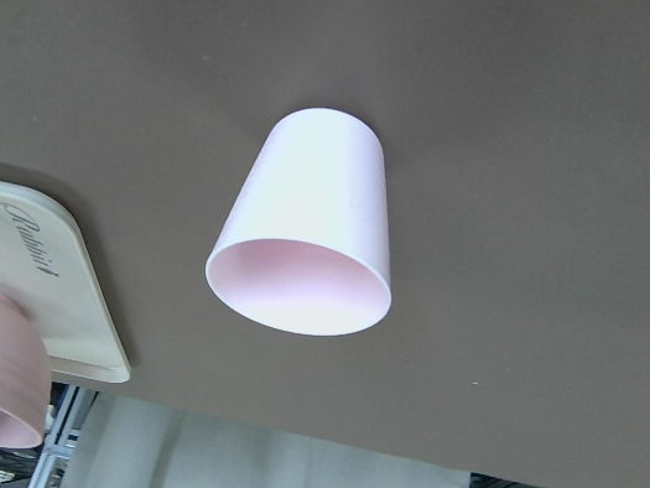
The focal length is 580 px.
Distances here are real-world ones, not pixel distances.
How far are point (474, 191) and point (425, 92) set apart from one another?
2.71 inches

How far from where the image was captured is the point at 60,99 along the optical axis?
0.841 ft

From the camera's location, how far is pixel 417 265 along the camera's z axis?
1.132 ft

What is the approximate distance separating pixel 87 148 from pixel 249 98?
0.095 meters

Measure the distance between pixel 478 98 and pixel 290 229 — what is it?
0.320ft

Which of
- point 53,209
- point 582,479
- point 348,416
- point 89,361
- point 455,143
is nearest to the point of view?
point 455,143

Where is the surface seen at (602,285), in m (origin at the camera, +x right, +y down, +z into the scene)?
(0.161, 0.024, 0.344)

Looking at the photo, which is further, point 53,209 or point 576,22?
point 53,209

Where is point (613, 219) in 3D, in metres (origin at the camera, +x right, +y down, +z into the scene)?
(0.143, -0.012, 0.292)

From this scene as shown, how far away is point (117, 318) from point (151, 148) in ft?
0.733

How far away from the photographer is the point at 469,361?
0.454 m

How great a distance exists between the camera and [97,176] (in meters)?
0.303

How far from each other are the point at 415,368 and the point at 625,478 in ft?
1.275

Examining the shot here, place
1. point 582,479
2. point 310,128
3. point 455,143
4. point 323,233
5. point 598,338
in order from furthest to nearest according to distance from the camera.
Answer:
point 582,479, point 598,338, point 455,143, point 310,128, point 323,233

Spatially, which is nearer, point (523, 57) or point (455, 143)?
point (523, 57)

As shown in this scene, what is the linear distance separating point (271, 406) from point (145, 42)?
0.461 m

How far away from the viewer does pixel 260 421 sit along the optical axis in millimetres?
661

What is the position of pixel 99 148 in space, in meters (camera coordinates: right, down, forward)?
(-0.112, -0.048, 0.282)

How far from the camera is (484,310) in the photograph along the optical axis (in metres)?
0.384

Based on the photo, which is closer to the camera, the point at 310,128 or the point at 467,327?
the point at 310,128

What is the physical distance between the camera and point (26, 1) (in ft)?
0.704

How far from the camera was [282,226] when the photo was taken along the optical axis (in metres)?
0.202

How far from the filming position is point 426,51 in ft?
0.714
